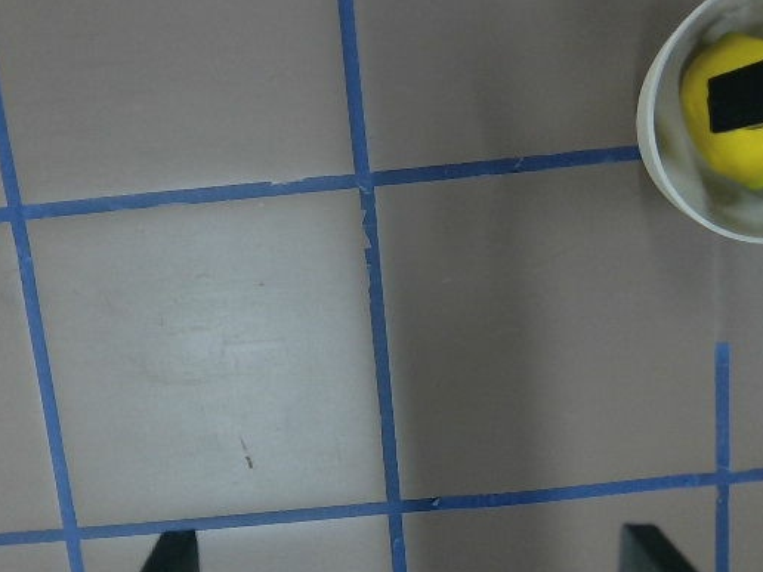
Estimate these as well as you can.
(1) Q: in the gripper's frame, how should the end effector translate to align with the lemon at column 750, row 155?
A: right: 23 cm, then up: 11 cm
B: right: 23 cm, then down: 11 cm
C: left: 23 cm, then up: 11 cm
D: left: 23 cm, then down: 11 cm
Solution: A
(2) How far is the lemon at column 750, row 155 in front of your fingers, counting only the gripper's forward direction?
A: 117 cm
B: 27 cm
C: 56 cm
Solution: B
